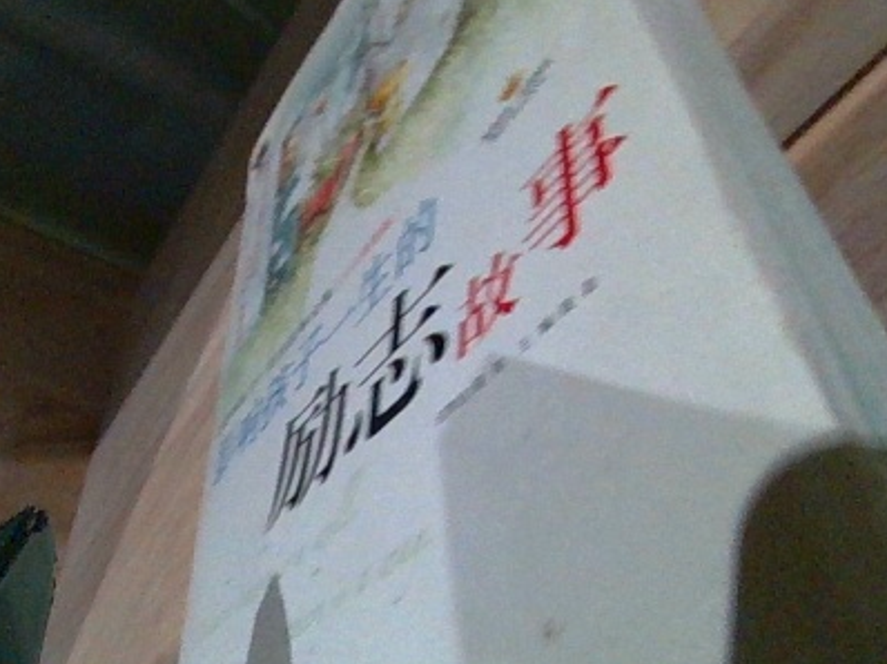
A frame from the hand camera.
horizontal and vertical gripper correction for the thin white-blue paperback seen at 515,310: 13 mm to the right, 20 mm up
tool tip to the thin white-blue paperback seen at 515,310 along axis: 18 mm
